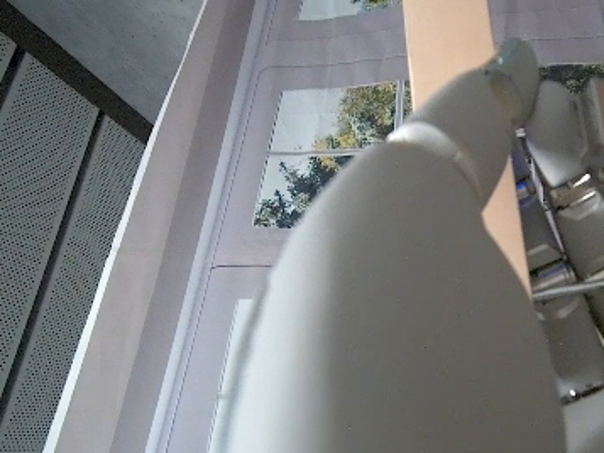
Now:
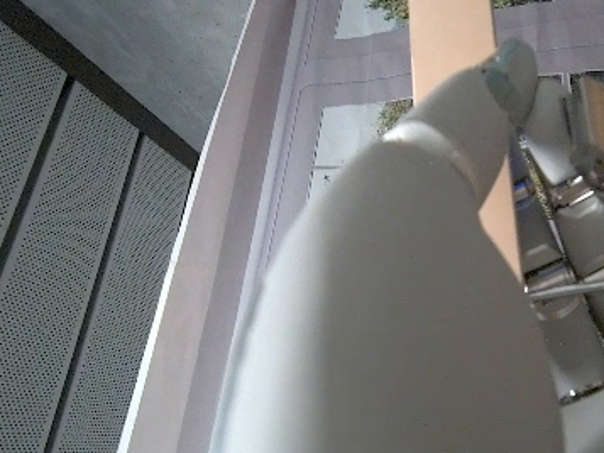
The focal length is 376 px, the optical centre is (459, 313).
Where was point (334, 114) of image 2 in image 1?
[293, 98]
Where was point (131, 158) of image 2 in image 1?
[88, 138]
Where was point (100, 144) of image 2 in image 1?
[53, 122]
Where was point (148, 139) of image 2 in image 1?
[108, 119]
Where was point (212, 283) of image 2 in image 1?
[157, 271]
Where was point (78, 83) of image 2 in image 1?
[29, 55]
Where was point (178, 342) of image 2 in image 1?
[117, 333]
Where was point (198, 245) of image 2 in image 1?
[144, 231]
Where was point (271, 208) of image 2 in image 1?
[223, 194]
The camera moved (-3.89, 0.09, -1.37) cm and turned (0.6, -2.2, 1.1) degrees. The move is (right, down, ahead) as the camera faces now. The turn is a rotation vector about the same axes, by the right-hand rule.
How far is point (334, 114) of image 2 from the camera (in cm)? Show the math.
Same point in image 1: (293, 98)
Lens distortion: small, but non-square pixels can throw off triangulation
Estimated depth: about 63.5 cm
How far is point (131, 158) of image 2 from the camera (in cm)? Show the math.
Same point in image 1: (88, 138)
Lens distortion: small, but non-square pixels can throw off triangulation
Estimated depth: about 118.5 cm
